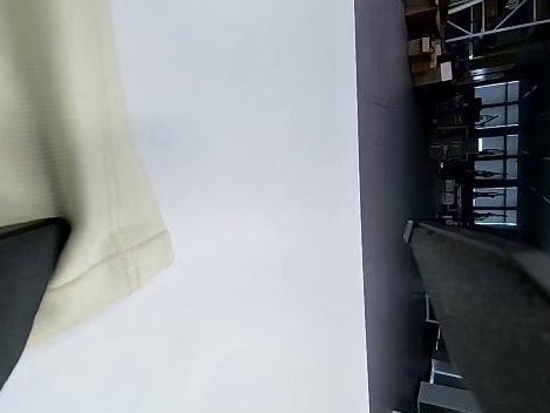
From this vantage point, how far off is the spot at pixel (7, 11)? roughly 0.093 meters
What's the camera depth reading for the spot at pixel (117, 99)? roughly 0.121 meters
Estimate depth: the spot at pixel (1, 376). roughly 0.068 meters
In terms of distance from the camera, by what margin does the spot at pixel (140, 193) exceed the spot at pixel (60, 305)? roughly 0.031 meters
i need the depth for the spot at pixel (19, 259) roughly 0.069 meters
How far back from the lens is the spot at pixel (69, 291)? roughly 0.100 meters
